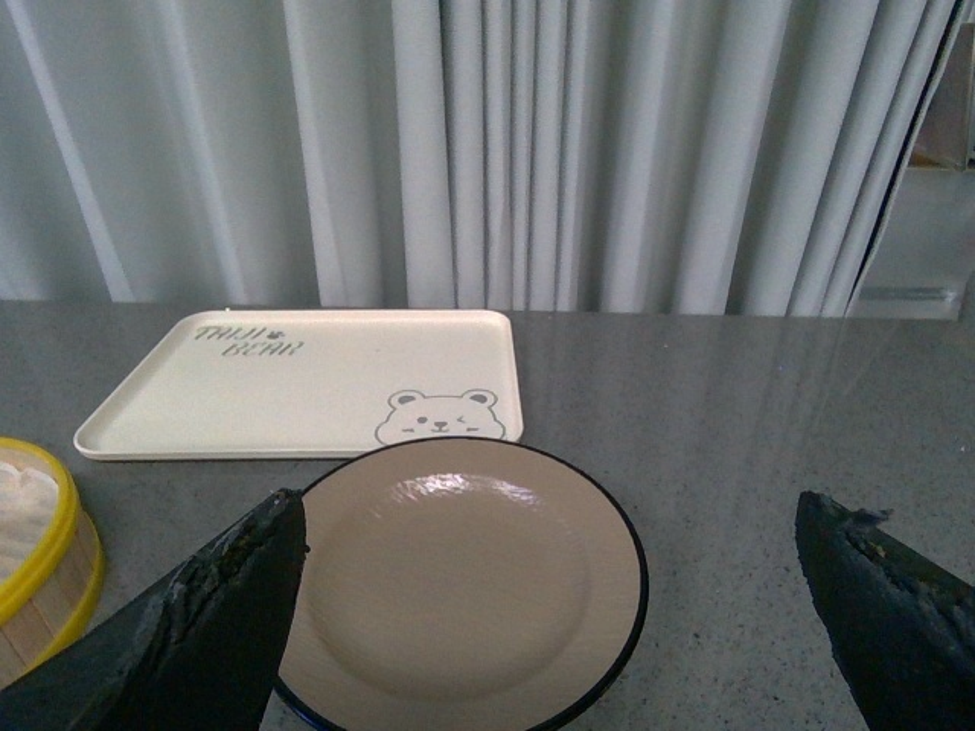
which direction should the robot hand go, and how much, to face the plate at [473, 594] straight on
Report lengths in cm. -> Left 1.8 centimeters; down 22.8 centimeters.
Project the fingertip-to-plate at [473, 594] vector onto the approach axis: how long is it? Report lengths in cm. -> About 17.2 centimeters.
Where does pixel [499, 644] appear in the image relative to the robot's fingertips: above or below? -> Below.
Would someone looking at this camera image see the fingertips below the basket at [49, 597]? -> No.
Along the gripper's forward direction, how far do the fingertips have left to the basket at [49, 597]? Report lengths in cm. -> About 14.6 centimeters.
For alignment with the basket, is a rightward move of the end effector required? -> No.
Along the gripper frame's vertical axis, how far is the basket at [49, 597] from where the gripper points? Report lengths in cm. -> Down 20.1 centimeters.
